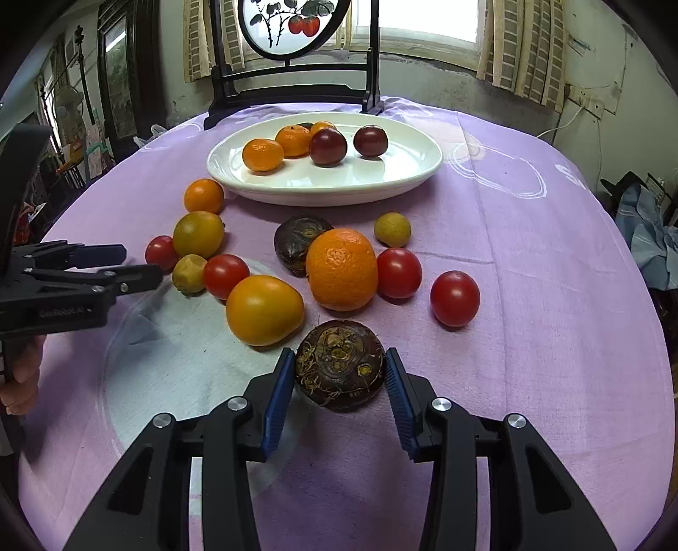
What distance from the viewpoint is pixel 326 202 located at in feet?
0.620

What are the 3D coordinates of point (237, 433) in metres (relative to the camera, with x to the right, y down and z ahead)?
(-0.031, 0.043, 0.064)

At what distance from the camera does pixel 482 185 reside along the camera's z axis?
0.801 feet

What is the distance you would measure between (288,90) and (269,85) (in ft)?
2.555

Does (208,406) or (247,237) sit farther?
(247,237)

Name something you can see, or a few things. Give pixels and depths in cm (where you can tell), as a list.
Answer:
- worktop [530,254]: 18.1 cm
- dark water chestnut [340,371]
- plate [407,178]: 18.2 cm

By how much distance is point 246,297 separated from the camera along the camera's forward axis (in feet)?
0.402

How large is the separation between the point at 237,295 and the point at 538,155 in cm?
51.1

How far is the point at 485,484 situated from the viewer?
8.6 centimetres

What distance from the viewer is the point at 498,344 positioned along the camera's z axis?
0.135 meters

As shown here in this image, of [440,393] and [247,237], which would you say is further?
[247,237]

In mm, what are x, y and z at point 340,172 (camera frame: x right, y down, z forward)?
(0, -118, 248)

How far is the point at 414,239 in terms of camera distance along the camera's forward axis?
193 millimetres

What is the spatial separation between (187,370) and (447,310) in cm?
15.2

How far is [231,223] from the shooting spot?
20.7 cm

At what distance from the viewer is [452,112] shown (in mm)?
419

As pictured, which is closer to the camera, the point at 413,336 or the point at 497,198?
the point at 413,336

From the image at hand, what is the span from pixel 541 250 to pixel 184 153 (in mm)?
493
